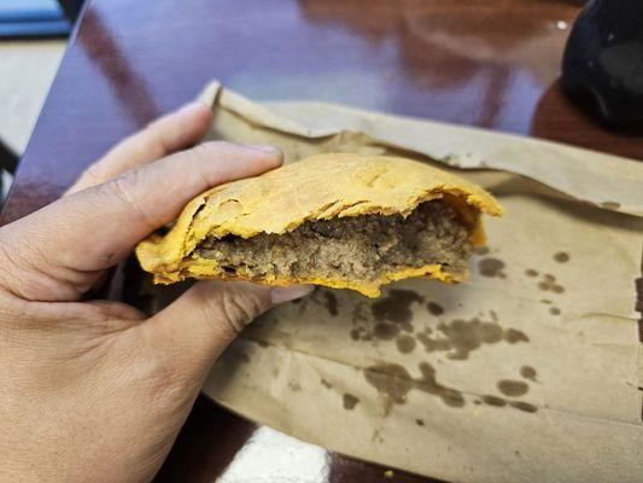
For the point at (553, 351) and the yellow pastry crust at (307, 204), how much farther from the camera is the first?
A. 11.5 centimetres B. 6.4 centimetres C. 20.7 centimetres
B
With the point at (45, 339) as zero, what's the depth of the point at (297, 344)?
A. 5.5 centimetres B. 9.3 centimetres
A
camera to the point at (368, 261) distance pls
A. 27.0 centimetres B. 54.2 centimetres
A
